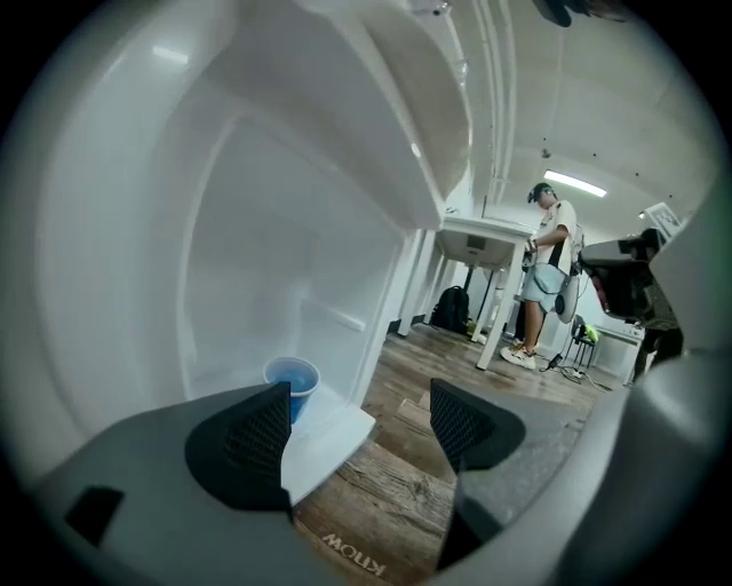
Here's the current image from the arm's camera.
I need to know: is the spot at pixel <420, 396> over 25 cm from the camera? yes
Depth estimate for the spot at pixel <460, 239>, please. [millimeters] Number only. 1004
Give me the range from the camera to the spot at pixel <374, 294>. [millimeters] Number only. 252
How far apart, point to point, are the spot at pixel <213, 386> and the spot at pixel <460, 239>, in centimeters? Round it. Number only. 128
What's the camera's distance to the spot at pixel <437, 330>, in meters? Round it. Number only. 1.53
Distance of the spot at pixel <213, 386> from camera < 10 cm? no
